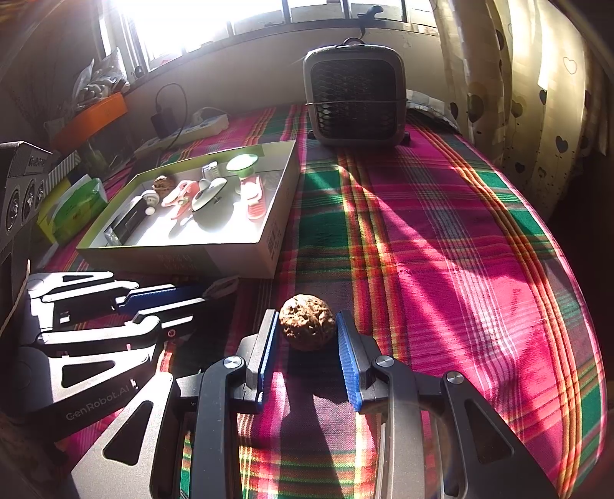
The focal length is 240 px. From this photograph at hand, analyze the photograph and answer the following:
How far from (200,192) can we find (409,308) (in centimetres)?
20.6

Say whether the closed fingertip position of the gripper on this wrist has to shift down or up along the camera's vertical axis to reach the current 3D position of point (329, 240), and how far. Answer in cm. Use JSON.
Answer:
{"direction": "up", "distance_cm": 4.9}

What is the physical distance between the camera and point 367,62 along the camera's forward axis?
0.179 meters

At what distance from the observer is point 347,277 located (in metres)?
0.151

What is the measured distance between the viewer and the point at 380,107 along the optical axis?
0.213 m

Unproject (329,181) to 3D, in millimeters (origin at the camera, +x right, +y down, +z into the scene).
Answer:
(23, -75, 226)

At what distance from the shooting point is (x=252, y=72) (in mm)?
433

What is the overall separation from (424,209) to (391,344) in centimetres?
12.4

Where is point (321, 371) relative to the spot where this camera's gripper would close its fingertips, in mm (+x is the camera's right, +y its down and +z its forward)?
(7, 23, -15)

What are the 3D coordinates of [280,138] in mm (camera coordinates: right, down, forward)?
(-37, -177, 320)

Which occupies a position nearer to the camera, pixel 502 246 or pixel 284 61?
pixel 502 246

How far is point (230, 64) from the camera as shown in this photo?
41.3cm

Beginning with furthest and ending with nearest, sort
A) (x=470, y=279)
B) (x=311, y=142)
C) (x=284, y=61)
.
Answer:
(x=284, y=61), (x=311, y=142), (x=470, y=279)

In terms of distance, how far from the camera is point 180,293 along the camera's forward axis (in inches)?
5.38

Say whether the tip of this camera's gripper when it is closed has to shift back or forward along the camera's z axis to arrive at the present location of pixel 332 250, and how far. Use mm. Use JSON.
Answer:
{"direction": "forward", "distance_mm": 37}

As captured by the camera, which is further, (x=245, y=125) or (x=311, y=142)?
(x=245, y=125)

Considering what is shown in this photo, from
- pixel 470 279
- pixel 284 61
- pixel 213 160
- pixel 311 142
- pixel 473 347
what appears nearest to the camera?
pixel 473 347

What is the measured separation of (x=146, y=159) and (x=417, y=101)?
543 mm

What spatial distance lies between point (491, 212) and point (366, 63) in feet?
0.647

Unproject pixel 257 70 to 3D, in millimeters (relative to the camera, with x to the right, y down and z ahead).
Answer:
(-115, -451, 429)

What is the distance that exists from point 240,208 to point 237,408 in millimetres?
181

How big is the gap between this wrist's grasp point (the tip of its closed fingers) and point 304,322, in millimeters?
20

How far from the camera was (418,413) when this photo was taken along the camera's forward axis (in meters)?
0.052

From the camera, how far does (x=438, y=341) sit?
112 millimetres

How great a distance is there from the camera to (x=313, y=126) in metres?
0.262

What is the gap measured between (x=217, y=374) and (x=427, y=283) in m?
0.130

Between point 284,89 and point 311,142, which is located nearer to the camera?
point 311,142
